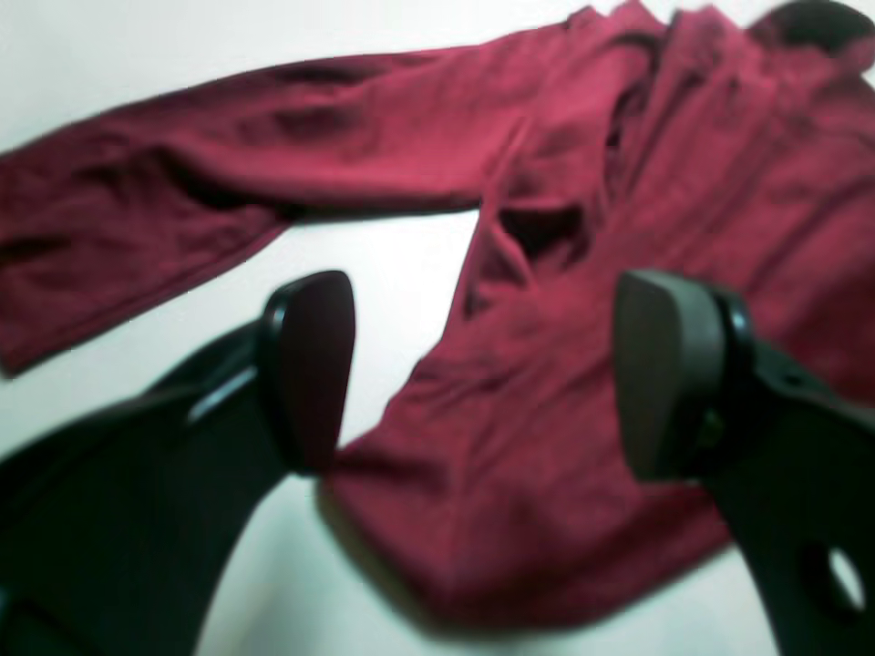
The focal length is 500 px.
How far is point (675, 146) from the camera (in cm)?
19.4
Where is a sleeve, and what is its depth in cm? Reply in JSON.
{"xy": [128, 206], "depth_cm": 21.6}
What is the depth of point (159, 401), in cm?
6.5
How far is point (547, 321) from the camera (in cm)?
19.3
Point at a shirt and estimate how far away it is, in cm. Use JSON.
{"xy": [687, 147], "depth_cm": 19.4}
